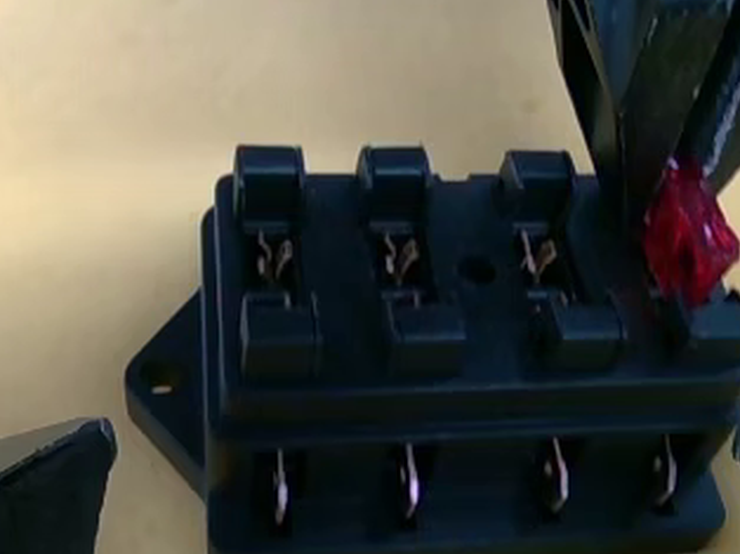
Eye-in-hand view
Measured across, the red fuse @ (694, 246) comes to 1.0cm.
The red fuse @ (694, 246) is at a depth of 10.7cm.
